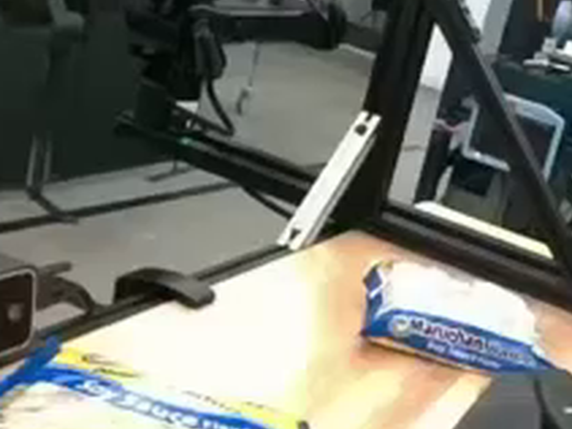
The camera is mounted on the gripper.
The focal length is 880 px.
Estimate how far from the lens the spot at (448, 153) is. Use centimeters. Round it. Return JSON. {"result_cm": 284}
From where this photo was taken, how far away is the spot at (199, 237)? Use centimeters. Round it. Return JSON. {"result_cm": 313}
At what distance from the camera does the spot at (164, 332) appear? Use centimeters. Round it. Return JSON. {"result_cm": 54}
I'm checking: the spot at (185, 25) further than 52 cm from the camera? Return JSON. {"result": true}
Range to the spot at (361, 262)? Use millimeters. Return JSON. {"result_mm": 738}
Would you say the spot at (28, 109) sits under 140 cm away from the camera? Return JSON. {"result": false}
